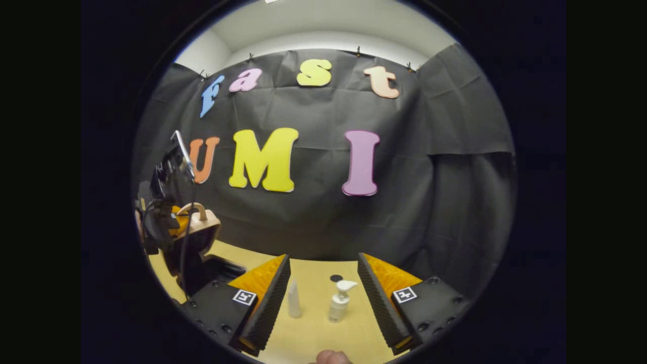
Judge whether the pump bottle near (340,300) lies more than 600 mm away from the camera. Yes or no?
no
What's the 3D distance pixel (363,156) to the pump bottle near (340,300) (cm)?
They're about 63.7 cm apart.
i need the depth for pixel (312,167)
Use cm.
It's about 72.1 cm away.
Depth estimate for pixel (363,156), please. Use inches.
I'd say 27.9 in.
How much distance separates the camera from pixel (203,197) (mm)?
Roughly 745 mm.
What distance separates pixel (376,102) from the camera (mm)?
687 mm.
